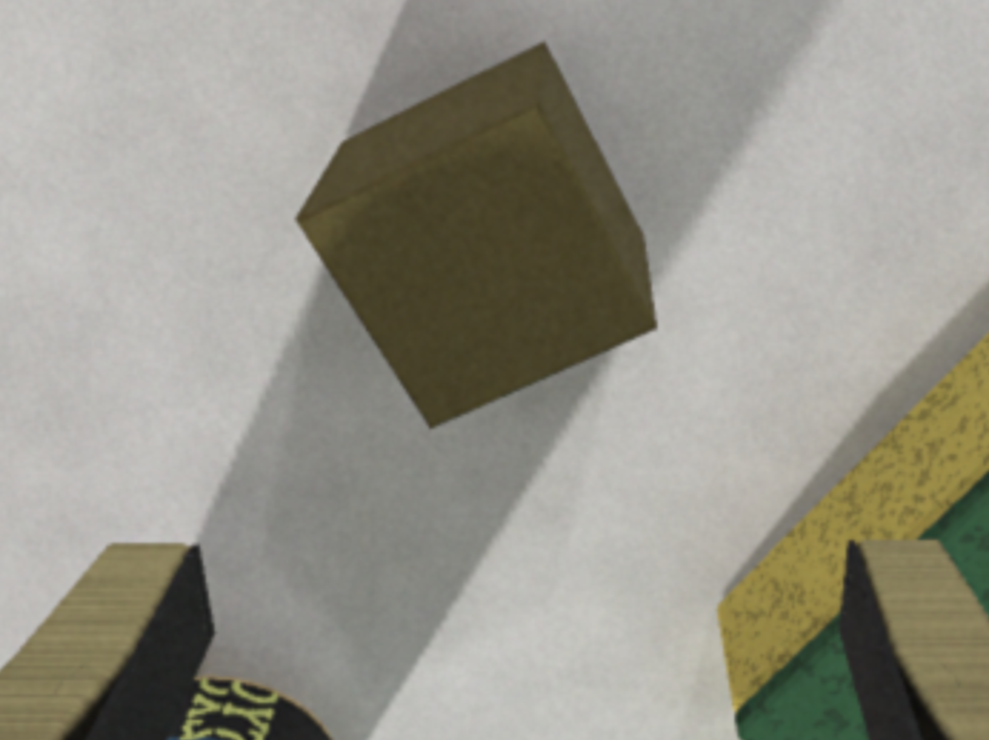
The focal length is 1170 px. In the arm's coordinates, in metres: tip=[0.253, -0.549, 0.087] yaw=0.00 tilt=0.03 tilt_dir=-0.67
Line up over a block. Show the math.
Block: at (484, 238)
Where the gripper would land: (542, 312)
Error right in the picture ≈ -0.009 m
Error up in the picture ≈ 0.012 m
Picture right, in the arm's axes = (cos(yaw), sin(yaw)) = (cos(0.00), sin(0.00)) = (1.000, 0.000)
Picture up, in the arm's axes = (-sin(yaw), cos(yaw)) = (0.000, 1.000)
Move = error right * picture right + error up * picture up = -0.009 * (1.000, 0.000) + 0.012 * (0.000, 1.000) = (-0.009, 0.012) m
Goal = tip + move = (0.253, -0.549) + (-0.009, 0.012) = (0.244, -0.537) m
Distance to move = sqrt((-0.009)^2 + 0.012^2) = 0.015 m
Lined up to begin with (within 0.02 m)? 0.015 < 0.02, so yes
